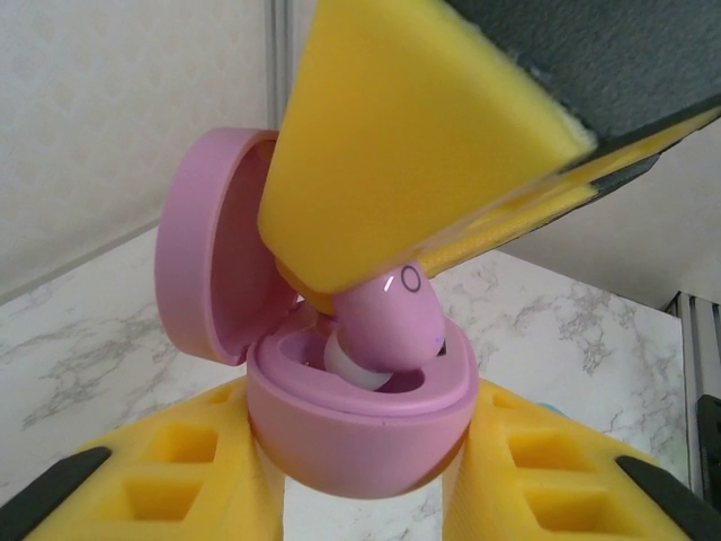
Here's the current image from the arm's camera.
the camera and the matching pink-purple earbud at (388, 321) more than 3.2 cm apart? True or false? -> true
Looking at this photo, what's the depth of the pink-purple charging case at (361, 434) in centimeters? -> roughly 6.4 cm
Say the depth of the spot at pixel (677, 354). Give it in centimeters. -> roughly 54.2 cm
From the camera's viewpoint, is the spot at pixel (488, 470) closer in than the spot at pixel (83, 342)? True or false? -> true
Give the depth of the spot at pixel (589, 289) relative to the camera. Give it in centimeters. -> roughly 63.3 cm
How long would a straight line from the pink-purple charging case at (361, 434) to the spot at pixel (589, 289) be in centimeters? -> roughly 66.0 cm
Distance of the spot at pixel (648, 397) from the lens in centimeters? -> roughly 48.3 cm
